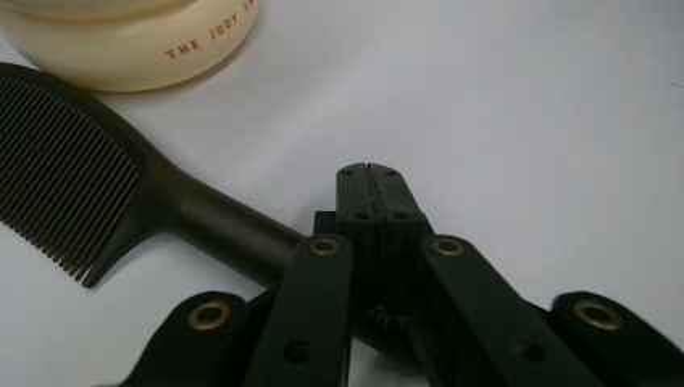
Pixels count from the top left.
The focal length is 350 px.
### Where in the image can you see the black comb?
[97, 183]

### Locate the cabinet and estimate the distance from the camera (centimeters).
I'd need a view that shows the cabinet, and this one doesn't.

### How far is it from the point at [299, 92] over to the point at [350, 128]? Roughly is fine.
Around 3 cm, point to point.

